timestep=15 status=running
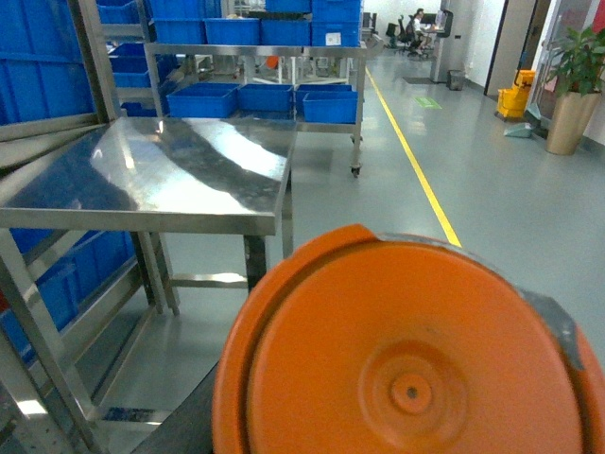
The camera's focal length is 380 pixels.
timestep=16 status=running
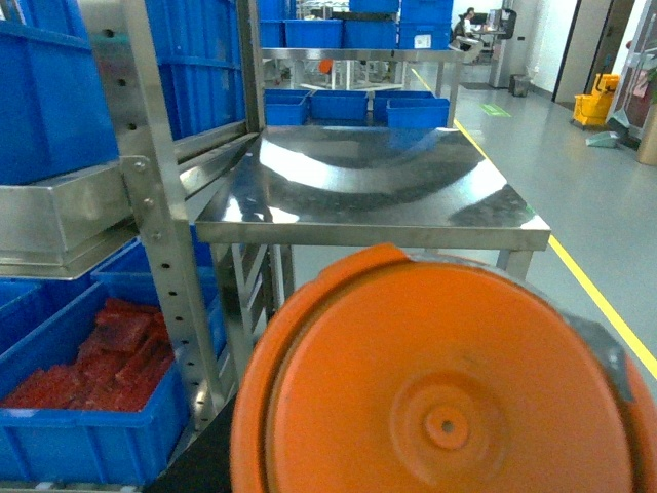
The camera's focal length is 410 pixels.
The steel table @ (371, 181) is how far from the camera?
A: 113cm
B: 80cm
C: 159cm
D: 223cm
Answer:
B
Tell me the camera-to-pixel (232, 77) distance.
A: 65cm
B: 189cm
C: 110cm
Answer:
C
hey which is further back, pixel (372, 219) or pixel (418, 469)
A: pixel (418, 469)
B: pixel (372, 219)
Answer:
B
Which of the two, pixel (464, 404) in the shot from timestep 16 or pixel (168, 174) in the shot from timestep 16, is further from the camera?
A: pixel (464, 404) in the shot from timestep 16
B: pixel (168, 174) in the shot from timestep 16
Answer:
B
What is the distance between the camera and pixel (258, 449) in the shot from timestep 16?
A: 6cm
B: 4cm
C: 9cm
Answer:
C
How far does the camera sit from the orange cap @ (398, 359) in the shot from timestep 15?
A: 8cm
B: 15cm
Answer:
A
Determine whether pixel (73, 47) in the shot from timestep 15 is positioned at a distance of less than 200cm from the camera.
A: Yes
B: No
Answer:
A
